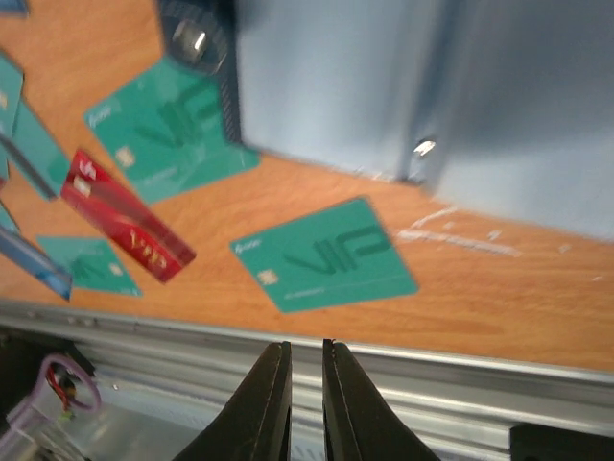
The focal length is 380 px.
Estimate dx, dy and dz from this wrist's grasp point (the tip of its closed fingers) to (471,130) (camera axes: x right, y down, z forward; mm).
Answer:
(47, -62, 13)

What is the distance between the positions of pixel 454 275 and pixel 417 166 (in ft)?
0.19

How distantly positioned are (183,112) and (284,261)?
0.08m

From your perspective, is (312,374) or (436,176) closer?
(436,176)

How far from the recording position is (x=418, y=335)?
0.614 ft

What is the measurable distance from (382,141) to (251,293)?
129mm

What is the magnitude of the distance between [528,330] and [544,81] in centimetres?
11.0

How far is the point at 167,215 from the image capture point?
0.21m

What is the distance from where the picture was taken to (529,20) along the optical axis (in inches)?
3.45

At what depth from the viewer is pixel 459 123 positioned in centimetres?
10.9

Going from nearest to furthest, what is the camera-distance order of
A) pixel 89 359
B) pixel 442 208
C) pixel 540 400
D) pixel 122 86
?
pixel 442 208, pixel 122 86, pixel 540 400, pixel 89 359

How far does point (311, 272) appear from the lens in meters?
0.19

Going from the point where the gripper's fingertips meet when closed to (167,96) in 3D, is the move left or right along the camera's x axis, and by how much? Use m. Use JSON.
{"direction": "left", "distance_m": 0.058}

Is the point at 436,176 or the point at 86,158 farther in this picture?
the point at 86,158

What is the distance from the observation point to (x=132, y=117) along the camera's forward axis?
6.76 inches

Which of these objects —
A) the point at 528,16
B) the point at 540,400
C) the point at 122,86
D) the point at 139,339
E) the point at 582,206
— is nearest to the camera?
the point at 528,16

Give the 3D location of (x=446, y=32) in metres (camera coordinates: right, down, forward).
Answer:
(0.037, -0.051, 0.098)

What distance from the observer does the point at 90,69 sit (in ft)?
0.54

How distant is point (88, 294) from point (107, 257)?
7.4cm

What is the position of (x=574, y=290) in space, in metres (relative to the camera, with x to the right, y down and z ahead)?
(0.101, 0.023, 0.139)

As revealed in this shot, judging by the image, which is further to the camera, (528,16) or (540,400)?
(540,400)

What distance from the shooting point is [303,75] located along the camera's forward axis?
12.0 centimetres

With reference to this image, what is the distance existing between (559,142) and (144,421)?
517 mm

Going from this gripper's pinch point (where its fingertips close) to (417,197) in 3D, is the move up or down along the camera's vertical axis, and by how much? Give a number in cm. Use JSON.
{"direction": "up", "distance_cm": 4.5}

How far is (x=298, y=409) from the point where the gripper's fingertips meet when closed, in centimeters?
21.5

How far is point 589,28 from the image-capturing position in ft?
0.28

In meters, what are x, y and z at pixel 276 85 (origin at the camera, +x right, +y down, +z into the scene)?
(-0.009, -0.047, 0.125)
